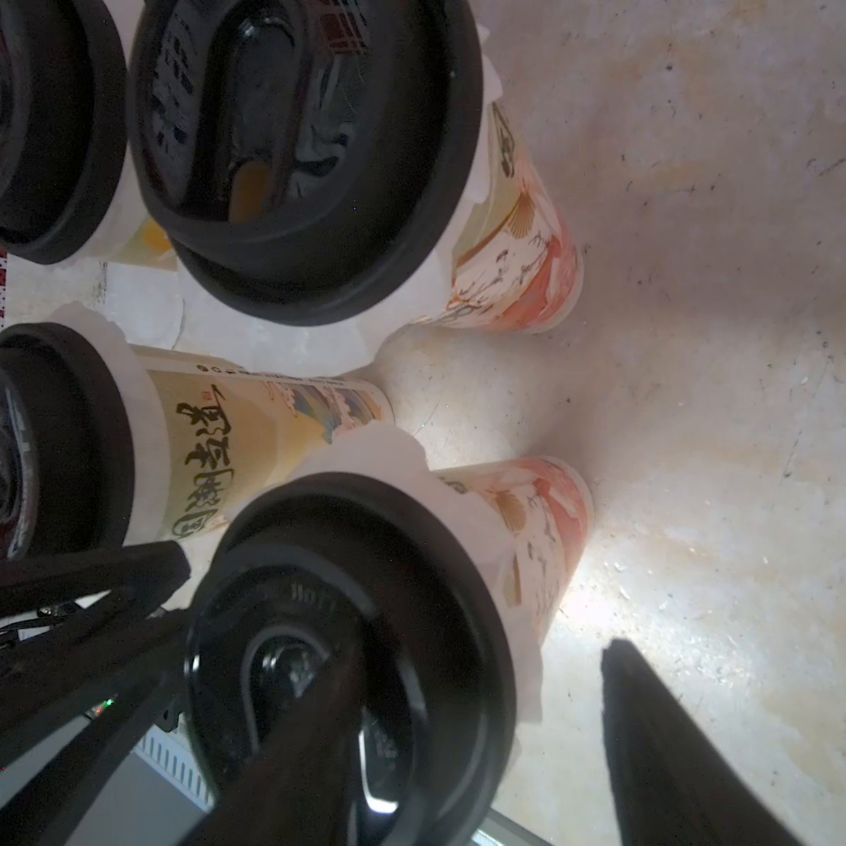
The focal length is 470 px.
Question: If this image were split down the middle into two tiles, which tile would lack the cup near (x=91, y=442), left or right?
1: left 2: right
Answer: 2

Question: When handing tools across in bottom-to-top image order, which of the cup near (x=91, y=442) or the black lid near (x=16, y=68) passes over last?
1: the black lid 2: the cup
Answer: 1

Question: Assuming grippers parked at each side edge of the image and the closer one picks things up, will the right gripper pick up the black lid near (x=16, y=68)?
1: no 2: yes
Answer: 1

